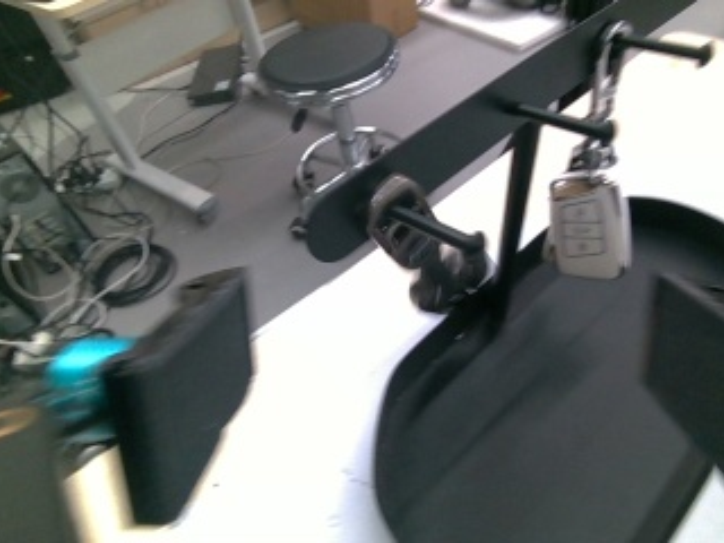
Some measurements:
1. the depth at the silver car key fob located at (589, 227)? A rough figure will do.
24 centimeters
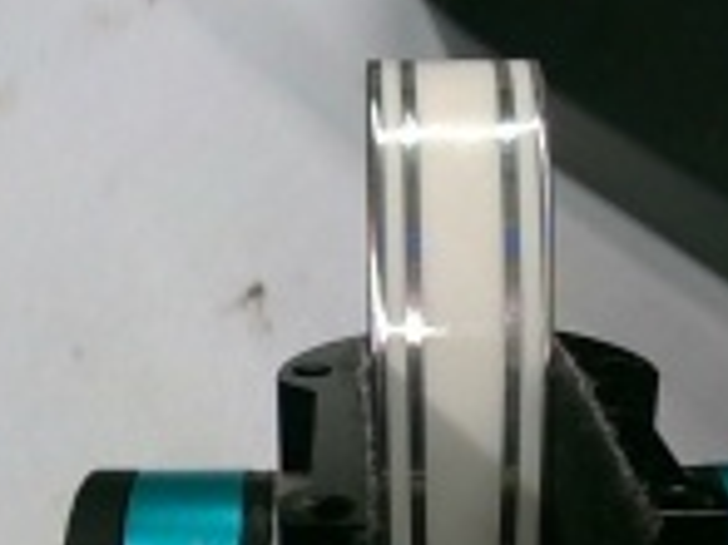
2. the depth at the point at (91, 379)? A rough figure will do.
23 centimeters
